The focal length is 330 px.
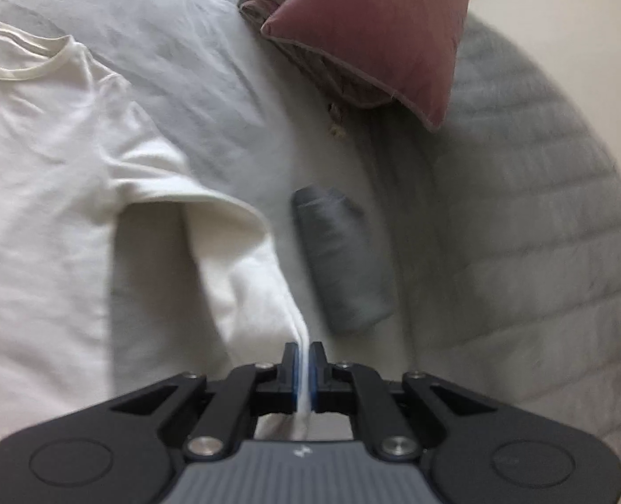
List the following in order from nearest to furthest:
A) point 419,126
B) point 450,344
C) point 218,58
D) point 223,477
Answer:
1. point 223,477
2. point 218,58
3. point 450,344
4. point 419,126

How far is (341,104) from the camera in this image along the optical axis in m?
0.80

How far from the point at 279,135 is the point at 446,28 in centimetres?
43.6

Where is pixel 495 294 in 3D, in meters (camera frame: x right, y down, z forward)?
(0.345, 0.074, 0.542)

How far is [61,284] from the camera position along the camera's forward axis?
16.7 centimetres

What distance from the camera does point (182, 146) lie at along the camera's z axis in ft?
1.01

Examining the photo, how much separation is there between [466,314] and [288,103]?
0.51 m

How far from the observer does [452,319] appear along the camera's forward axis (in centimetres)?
57.1

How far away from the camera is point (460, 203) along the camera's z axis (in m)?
0.65

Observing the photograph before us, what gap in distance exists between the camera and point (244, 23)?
0.57 m

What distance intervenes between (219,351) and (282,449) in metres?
0.22

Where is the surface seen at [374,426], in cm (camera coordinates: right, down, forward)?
(1.5, 4.0, 6.7)

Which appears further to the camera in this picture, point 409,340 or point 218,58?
point 409,340

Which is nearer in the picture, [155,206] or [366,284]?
[155,206]

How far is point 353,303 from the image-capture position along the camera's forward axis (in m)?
0.39

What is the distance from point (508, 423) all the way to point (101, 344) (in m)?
0.22

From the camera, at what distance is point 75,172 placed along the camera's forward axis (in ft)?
0.66

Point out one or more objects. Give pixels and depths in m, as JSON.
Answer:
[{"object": "mauve cushion", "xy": [376, 31], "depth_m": 0.500}, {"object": "pale bed sheet", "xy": [200, 49], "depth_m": 0.394}, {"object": "grey quilted blanket", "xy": [549, 226], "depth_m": 0.558}, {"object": "rolled grey garment", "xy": [341, 261], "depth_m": 0.401}, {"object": "white T-shirt", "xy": [40, 173], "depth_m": 0.173}]
